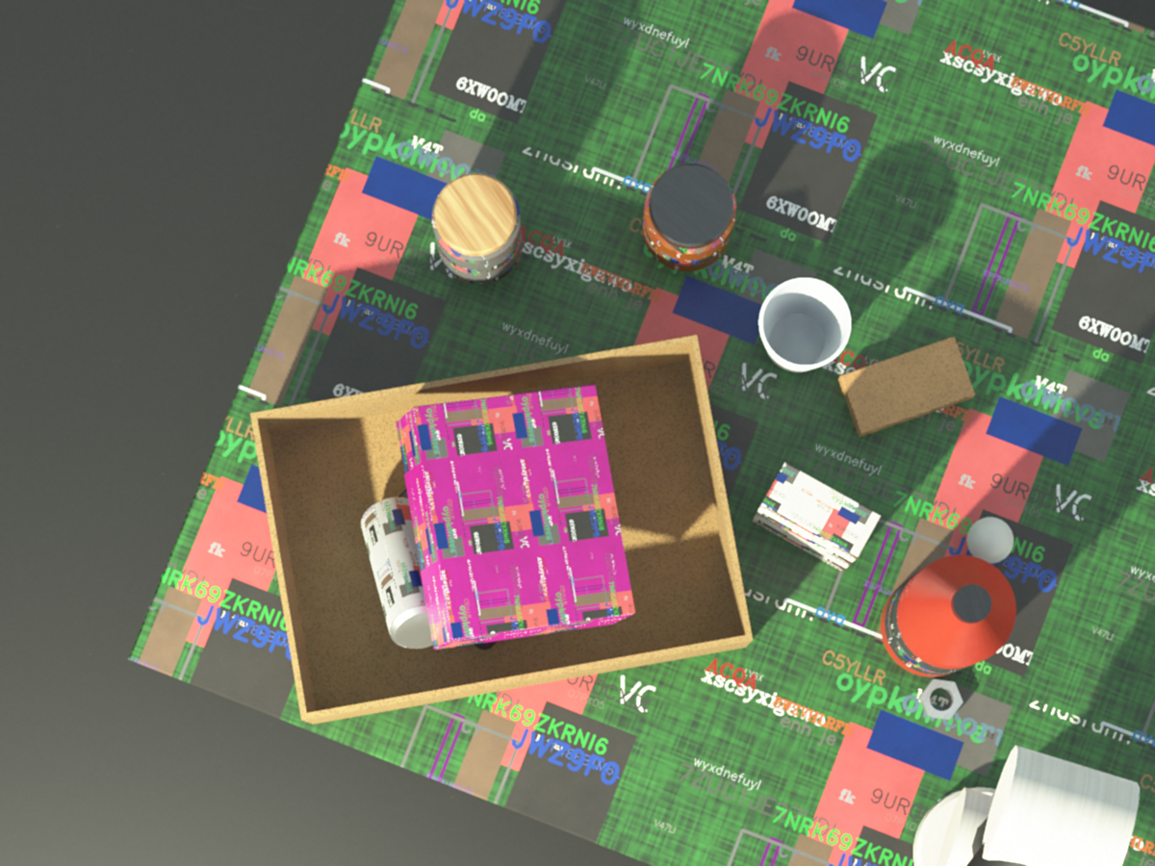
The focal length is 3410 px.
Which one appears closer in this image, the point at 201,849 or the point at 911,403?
the point at 911,403

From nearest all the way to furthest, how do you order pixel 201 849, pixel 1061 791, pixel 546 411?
pixel 1061 791 < pixel 546 411 < pixel 201 849

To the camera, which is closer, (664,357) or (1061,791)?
(1061,791)

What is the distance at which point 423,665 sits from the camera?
2950 millimetres

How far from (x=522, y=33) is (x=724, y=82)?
0.603 ft

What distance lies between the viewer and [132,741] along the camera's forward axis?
365.5 cm

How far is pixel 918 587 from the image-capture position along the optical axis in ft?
8.917

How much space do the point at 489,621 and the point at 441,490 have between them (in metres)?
0.114

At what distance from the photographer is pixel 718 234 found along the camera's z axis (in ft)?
9.431

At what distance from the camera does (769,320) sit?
2941mm

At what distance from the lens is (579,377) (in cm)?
296.6

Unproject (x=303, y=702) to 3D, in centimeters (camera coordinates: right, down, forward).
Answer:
(-22.7, 22.4, 283.0)

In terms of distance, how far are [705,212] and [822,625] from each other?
377 millimetres

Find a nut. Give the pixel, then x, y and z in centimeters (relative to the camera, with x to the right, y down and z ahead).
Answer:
[952,692], at (32.2, 22.3, 293.3)

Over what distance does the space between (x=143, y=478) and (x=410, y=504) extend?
2.975 ft

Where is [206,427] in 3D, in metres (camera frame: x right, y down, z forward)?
(-0.402, -0.006, 3.693)

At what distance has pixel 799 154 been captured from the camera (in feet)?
9.855

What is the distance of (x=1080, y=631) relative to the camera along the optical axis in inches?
116.38

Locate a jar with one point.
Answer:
[477,228]
